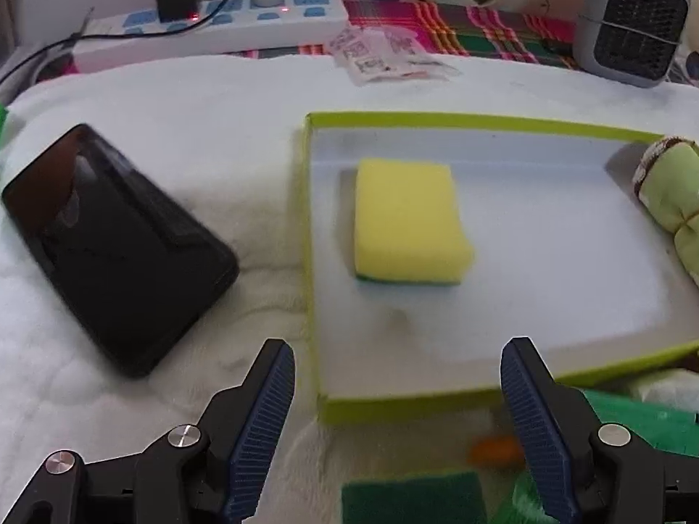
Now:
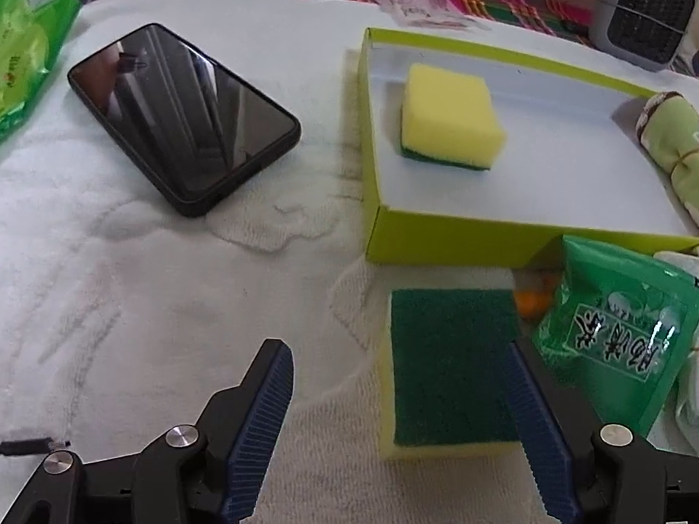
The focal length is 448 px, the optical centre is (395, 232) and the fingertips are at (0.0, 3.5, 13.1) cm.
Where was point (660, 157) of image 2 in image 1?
[661, 216]
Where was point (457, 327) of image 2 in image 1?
out of view
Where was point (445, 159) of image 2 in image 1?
[407, 280]
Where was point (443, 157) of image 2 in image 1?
[404, 279]
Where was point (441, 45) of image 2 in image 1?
[397, 120]
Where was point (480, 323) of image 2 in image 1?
[438, 518]
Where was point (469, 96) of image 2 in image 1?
[430, 199]
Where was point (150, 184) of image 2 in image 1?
[89, 339]
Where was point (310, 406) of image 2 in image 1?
out of view
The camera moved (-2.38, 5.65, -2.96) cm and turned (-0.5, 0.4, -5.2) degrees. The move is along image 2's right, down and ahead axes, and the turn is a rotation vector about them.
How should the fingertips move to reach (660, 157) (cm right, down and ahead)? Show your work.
In image 1: (661, 216)
Lens distortion: too large to triangulate
Depth by eye ≈ 27.5 cm
Right of the camera ≈ 18.8 cm
Down from the camera ≈ -5.3 cm
From the fingertips = (right, down, depth) − fingertips = (18.8, -5.3, 27.5) − (0.0, 3.5, 13.1) = (18.8, -8.8, 14.4) cm
Between the fingers? no
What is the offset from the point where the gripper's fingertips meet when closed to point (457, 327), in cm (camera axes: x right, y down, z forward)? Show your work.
In image 1: out of view, so can't triangulate
Depth by eye ≈ 14.6 cm
Right of the camera = (x − centre x) × depth ÷ focal length = (457 − 395) × 14.6 ÷ 448 = 2.0 cm
Down from the camera = (y − centre y) × depth ÷ focal length = (327 − 232) × 14.6 ÷ 448 = 3.1 cm
From the fingertips = (right, down, depth) − fingertips = (2.0, 3.1, 14.6) − (0.0, 3.5, 13.1) = (2.0, -0.4, 1.5) cm
Between the fingers? no
